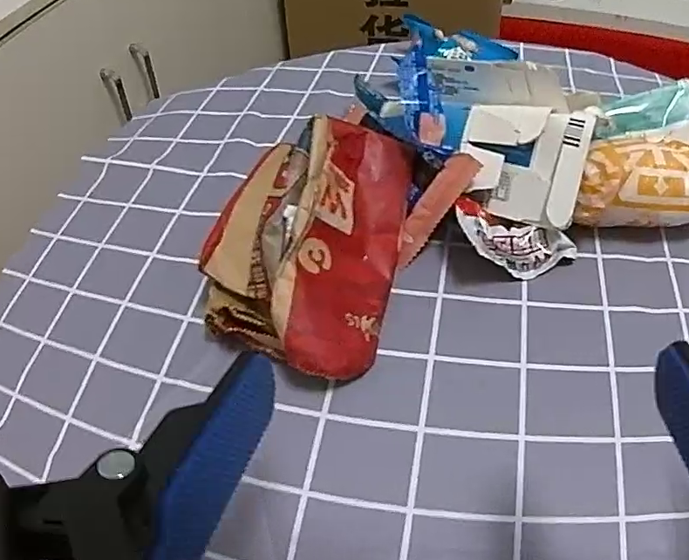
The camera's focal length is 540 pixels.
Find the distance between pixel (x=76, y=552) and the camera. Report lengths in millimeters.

64

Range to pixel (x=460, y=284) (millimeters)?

246

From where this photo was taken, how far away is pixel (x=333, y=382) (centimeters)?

22.0

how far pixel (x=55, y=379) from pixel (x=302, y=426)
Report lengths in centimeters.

12.6

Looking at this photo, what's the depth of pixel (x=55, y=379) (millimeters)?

231

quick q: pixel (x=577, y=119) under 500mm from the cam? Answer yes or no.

yes

